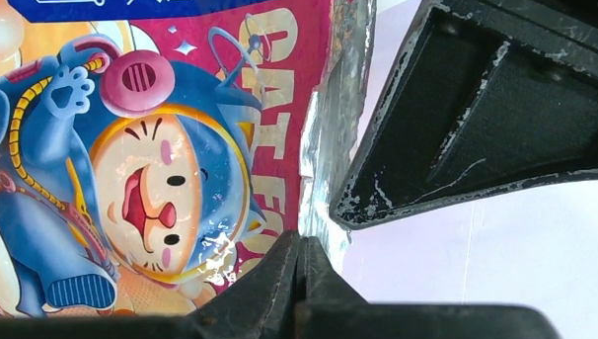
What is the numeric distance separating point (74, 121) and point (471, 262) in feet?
1.58

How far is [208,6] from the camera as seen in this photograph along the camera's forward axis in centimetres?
19.3

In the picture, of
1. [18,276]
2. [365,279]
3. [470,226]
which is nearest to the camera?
[18,276]

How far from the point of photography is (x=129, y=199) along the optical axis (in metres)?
0.19

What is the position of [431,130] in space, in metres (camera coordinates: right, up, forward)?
(0.040, 0.012, 0.127)

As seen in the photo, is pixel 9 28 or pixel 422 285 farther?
pixel 422 285

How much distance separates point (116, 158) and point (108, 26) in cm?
6.4

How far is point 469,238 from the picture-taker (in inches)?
20.94

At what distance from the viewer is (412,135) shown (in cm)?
13.0

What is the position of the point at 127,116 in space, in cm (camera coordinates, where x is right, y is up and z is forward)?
(-8.0, 2.5, 20.4)

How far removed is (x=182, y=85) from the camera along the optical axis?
0.20 meters

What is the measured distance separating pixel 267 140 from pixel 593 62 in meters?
0.12

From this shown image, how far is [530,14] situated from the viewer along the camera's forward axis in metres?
0.10

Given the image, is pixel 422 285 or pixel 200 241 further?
pixel 422 285

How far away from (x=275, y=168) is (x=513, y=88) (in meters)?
0.10

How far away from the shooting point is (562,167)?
113 millimetres

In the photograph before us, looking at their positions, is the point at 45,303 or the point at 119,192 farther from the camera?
the point at 45,303

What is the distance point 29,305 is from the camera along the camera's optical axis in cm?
22.7

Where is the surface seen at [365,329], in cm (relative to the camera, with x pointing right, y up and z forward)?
(0.5, -1.3, 3.3)

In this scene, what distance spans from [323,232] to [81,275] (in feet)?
0.46

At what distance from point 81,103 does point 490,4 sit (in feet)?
0.60

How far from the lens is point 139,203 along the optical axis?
19.3 cm

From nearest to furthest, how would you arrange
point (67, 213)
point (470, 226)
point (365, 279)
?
point (67, 213)
point (470, 226)
point (365, 279)
